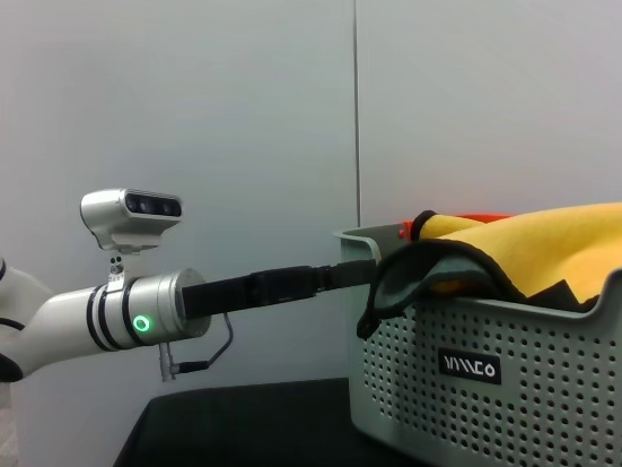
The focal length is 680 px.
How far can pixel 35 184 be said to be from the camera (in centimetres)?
75.4

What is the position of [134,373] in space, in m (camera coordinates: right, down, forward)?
(-0.204, 0.162, 0.801)

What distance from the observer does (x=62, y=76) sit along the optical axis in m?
0.737

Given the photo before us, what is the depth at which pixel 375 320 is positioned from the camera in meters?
0.581

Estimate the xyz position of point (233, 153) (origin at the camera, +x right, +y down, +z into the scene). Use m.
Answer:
(-0.087, -0.089, 0.764)

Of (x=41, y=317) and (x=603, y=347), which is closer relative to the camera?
(x=603, y=347)

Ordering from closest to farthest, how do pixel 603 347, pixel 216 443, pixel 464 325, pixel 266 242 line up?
pixel 603 347, pixel 464 325, pixel 216 443, pixel 266 242

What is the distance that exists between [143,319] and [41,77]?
0.350m

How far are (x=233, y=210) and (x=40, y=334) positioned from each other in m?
0.283

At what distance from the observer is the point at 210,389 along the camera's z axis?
80.9cm

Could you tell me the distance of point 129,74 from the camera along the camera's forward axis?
2.434 ft

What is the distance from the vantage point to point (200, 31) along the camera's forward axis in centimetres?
73.9

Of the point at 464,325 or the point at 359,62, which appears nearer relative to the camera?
the point at 464,325

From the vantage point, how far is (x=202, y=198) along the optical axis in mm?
770

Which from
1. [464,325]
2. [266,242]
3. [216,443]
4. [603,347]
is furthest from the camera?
[266,242]

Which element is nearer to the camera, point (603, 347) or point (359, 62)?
point (603, 347)

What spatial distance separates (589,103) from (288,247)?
0.393 meters

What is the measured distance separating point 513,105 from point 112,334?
1.695ft

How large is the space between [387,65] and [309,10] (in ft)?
0.339

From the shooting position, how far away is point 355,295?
63.6cm

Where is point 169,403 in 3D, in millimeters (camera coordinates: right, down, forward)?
(-158, 190, 773)

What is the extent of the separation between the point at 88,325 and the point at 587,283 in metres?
0.388

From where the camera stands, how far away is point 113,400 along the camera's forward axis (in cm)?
80.3
